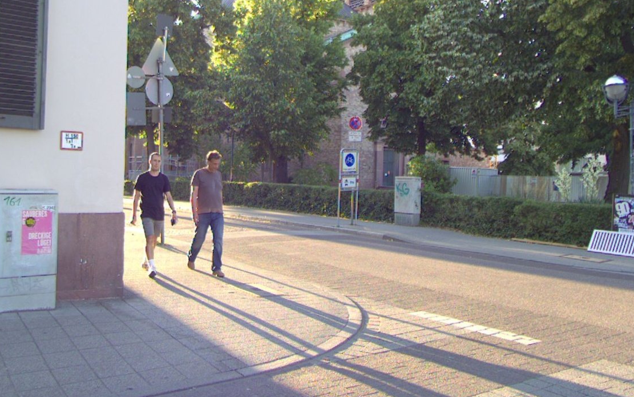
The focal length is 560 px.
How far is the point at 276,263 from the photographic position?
9687mm

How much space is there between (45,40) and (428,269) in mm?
6552

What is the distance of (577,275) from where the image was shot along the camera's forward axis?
951 centimetres

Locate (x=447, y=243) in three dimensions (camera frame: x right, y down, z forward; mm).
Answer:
(2993, 991, 13892)

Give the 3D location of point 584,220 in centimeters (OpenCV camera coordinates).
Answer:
(615, 47, 1433)

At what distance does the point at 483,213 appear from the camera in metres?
16.2

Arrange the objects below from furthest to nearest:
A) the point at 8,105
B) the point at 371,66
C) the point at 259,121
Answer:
the point at 371,66 → the point at 259,121 → the point at 8,105

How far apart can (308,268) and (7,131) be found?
17.4ft

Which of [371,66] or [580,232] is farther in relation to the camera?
[371,66]

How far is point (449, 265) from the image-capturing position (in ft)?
32.6

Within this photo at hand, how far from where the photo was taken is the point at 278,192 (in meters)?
23.0

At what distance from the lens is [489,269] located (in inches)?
376

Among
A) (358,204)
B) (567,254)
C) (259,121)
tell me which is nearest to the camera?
(567,254)

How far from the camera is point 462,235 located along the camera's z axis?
49.3ft

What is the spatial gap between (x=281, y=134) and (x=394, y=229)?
968 cm

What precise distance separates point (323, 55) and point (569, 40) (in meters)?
32.7

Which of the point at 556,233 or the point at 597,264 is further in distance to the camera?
the point at 556,233

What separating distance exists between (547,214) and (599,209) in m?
1.15

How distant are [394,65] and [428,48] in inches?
792

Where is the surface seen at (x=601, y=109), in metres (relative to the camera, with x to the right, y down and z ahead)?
(7.38, -2.29, 16.09)

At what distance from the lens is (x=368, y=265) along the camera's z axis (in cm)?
972

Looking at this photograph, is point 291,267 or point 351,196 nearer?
point 291,267

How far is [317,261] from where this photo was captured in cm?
1004
